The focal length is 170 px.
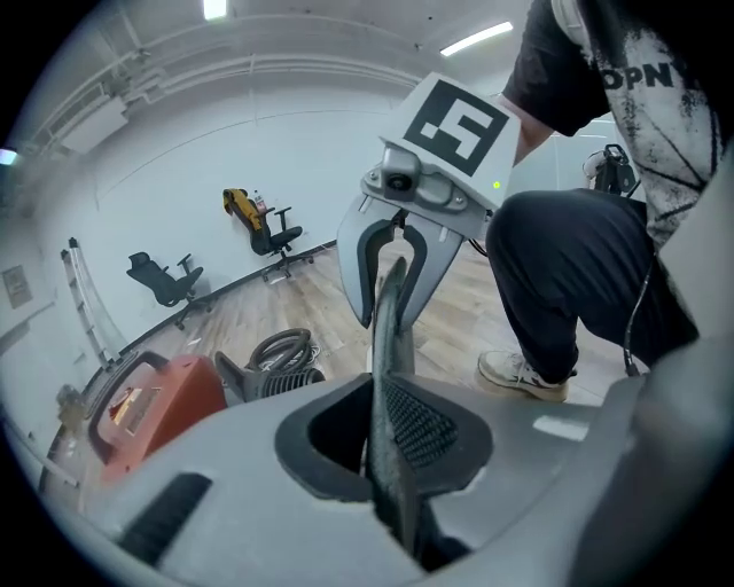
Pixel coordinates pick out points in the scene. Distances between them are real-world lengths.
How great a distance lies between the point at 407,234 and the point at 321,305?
1119 millimetres

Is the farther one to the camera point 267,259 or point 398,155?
point 267,259

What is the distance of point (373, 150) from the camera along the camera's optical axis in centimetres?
276.4

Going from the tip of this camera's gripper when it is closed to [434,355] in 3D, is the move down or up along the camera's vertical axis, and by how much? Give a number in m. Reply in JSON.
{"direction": "down", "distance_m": 0.194}

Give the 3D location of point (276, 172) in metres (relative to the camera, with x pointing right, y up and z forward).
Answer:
(-1.438, 1.820, 2.135)

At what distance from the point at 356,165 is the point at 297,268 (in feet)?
7.062

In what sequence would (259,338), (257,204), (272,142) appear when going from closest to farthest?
(259,338) → (257,204) → (272,142)

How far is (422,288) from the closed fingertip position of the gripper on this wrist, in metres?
0.072

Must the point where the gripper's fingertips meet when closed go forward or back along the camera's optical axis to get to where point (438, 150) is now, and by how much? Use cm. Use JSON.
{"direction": "back", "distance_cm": 2.0}

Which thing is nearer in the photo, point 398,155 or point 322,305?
point 398,155

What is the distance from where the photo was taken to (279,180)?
7.221 feet

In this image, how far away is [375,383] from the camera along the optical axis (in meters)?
0.106

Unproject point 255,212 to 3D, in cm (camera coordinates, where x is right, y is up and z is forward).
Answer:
(-149.0, 101.7, 186.2)

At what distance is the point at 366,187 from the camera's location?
13.0 cm

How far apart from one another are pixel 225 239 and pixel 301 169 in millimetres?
1589

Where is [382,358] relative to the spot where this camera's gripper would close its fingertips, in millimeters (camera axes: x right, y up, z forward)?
(0, 5, 11)

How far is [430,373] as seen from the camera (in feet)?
1.842

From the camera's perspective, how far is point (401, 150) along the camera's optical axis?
9.7 cm

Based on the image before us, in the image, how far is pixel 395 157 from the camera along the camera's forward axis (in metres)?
0.098

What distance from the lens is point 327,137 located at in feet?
7.488

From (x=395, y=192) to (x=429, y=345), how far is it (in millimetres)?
672

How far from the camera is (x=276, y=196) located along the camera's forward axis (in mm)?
2272

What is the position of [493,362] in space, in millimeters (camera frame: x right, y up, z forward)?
(408, -238, 486)

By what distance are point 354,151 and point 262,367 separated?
3.466m

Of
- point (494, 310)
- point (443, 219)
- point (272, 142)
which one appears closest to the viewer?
point (443, 219)

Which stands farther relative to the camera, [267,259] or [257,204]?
[267,259]

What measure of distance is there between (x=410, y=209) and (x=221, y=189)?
3.090 meters
